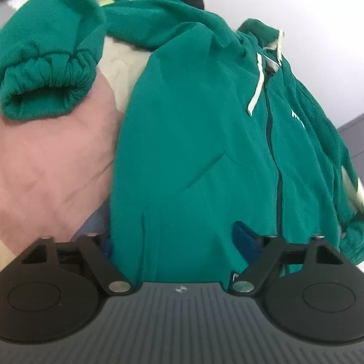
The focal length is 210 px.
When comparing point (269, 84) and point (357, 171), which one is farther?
point (357, 171)

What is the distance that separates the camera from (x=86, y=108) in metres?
0.167

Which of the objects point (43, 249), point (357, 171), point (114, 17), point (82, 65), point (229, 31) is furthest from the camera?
point (357, 171)

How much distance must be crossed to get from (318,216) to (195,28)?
1.221ft

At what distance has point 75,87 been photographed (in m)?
0.148

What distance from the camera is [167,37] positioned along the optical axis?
25.8 cm

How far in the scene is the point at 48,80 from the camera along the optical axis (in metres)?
0.125

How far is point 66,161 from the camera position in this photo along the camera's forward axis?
14.2 centimetres

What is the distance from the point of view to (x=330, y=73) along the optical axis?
3.697 ft

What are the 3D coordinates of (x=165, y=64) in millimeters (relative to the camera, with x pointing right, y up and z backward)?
(-19, 144, -226)

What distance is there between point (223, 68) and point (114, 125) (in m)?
0.243

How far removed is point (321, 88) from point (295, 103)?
1.273m

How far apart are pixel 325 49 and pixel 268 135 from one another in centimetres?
143.1

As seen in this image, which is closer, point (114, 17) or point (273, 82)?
point (114, 17)

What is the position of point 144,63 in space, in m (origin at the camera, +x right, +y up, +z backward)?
(-0.051, 0.161, -0.246)

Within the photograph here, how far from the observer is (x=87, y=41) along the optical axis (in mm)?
139

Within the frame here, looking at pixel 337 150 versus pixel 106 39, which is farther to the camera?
pixel 337 150

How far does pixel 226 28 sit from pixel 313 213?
385mm

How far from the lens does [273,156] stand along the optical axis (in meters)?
0.317

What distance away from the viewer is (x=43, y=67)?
4.60 inches

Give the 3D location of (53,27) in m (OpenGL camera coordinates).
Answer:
(-0.116, 0.138, -0.119)

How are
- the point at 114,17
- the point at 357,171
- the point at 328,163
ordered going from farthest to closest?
1. the point at 357,171
2. the point at 328,163
3. the point at 114,17

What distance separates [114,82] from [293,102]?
45.2 cm
